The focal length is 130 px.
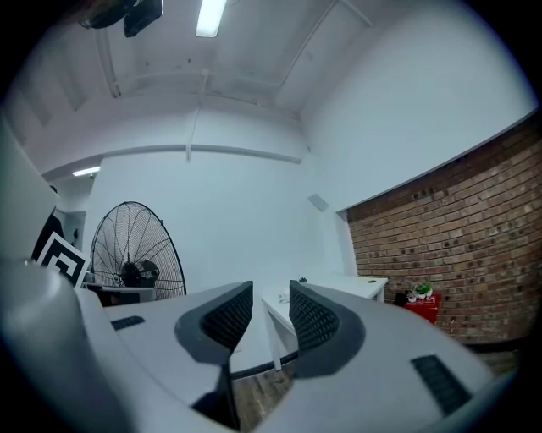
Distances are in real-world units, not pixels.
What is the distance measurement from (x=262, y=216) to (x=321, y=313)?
104.3cm

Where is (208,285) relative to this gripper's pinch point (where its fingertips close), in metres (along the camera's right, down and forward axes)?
(-0.439, 0.416, 0.687)

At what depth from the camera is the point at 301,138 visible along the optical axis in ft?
4.971

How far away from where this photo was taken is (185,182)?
2.978 feet

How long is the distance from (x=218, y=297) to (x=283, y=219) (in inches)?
43.58

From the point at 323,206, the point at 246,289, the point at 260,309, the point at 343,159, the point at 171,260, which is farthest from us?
the point at 323,206

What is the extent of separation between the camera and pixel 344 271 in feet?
3.613

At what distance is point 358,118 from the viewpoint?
0.854m

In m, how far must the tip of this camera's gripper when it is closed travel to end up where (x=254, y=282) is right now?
0.935

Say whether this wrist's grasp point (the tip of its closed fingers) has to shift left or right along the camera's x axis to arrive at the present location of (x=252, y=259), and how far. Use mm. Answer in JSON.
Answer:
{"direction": "left", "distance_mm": 142}

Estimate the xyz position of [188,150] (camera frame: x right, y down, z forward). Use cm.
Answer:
(-72.9, -60.0, 92.5)

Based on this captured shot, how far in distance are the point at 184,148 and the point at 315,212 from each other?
1.445 m

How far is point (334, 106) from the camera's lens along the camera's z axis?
1045 mm

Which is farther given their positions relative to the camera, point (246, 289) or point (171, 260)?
point (171, 260)

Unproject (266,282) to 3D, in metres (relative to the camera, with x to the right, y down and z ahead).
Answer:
(-0.043, 0.508, 0.958)

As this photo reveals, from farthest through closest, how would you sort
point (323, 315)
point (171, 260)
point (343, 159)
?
1. point (343, 159)
2. point (171, 260)
3. point (323, 315)

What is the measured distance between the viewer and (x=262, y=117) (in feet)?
4.455

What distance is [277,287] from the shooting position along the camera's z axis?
3.207ft

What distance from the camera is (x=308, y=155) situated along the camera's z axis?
1.365m

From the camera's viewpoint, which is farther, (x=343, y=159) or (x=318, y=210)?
(x=318, y=210)

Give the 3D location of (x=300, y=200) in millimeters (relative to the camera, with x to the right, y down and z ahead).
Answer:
(297, -193, 1308)

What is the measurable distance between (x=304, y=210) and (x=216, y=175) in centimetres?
90.9

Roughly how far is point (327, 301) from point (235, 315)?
0.066 metres

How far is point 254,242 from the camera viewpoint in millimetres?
1014

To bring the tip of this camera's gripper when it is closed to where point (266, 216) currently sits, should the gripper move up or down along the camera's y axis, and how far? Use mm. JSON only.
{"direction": "up", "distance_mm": 81}

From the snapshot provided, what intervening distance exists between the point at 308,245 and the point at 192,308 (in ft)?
4.039
